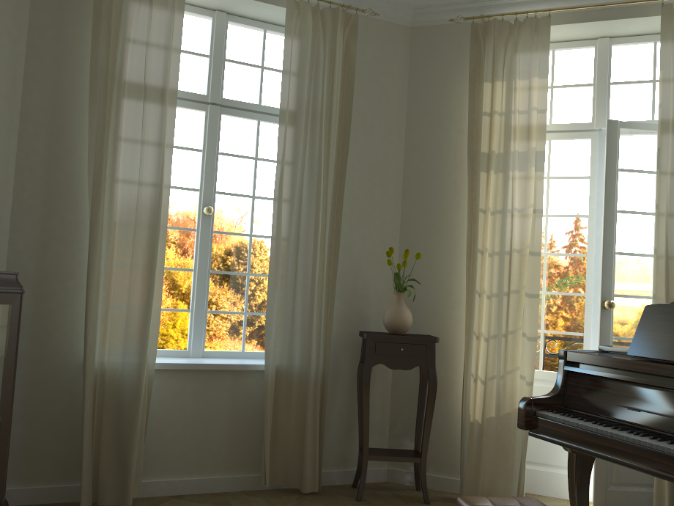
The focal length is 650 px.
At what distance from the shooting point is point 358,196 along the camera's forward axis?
4.87 m

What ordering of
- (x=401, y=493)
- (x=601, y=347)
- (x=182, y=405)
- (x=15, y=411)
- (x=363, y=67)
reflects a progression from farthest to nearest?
(x=363, y=67)
(x=401, y=493)
(x=182, y=405)
(x=15, y=411)
(x=601, y=347)

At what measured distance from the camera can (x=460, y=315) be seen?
15.7ft

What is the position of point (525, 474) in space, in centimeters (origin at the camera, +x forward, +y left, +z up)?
(482, -139, -164)

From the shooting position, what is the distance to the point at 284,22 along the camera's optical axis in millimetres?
4927

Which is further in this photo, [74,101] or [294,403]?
[294,403]

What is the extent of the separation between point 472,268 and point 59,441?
2.96 metres

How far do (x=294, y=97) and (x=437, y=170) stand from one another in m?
1.23

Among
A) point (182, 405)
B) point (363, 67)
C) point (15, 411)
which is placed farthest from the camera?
point (363, 67)

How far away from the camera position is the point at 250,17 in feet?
16.0

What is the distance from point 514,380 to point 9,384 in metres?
3.17

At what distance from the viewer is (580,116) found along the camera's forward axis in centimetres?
491

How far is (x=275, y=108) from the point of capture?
16.2ft

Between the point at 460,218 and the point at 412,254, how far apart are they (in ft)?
1.46

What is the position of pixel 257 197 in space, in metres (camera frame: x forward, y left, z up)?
(4.86, 0.60, 0.41)

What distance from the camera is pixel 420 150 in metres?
5.00

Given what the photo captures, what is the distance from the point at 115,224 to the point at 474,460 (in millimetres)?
2853

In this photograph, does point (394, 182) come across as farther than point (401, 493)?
Yes

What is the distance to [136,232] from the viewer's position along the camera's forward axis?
398cm

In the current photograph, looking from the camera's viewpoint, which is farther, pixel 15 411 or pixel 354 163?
pixel 354 163

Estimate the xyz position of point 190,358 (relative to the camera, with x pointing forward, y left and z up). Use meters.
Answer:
(4.57, 1.04, -0.74)

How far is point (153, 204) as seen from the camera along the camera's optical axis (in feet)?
13.1

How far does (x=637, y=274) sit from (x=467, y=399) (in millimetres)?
1453
